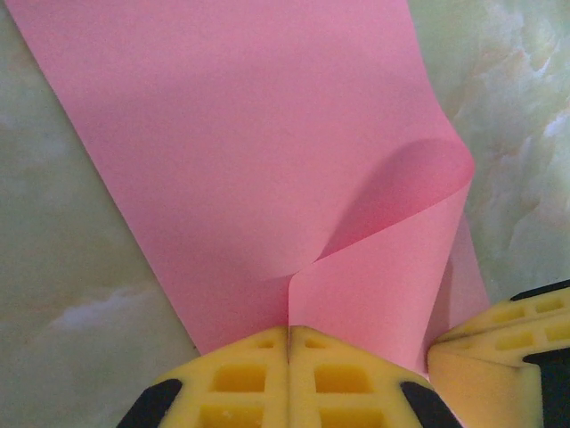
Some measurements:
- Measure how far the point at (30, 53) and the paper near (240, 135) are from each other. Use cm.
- That's roughly 4cm.
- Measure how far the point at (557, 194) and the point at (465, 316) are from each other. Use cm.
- That's roughly 7cm.
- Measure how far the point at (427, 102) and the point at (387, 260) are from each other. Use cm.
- That's roughly 5cm.
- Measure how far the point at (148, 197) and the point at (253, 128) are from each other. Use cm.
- That's roughly 3cm.
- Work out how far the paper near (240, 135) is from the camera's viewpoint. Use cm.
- Estimated at 9cm.
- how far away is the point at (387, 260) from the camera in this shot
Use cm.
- 11cm or so.
